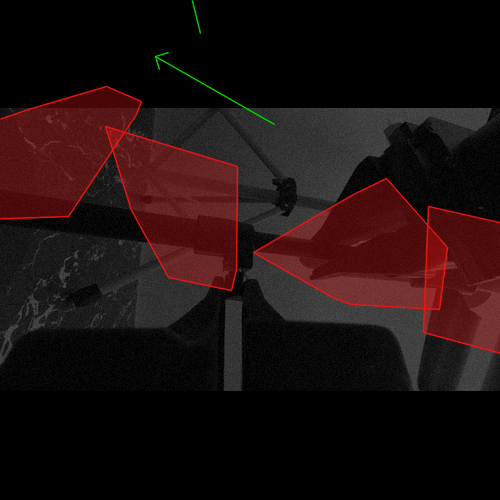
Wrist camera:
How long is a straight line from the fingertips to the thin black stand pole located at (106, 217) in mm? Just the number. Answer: 75
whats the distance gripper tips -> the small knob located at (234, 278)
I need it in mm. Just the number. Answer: 14
